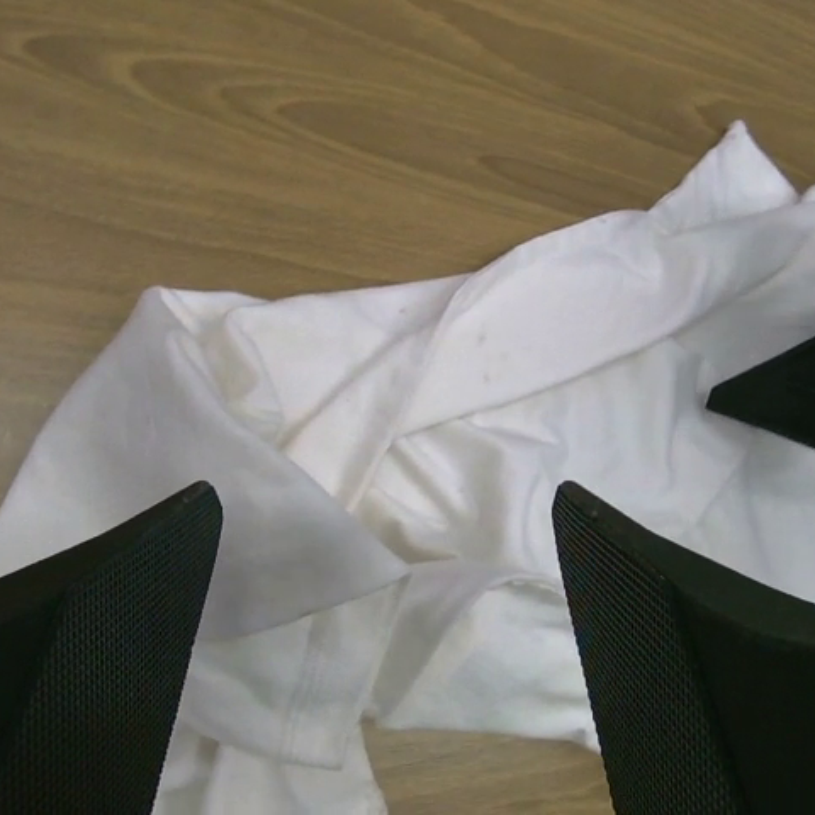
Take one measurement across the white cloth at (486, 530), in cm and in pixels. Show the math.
Real size ≈ 19.1 cm
Edge pixels: (417, 283), (545, 736)
Apparent size = √((545 - 417)² + (736 - 283)²) = 471 px
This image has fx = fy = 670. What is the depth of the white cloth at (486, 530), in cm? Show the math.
Depth = focal length × real size / apparent size = 670 × 19.1 / 471 = 27.2 cm
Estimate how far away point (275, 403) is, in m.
0.224
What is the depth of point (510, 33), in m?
0.329
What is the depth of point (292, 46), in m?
0.281
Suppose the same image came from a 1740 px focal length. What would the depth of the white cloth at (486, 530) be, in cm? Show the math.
Depth = focal length × real size / apparent size = 1740 × 19.1 / 471 = 70.6 cm
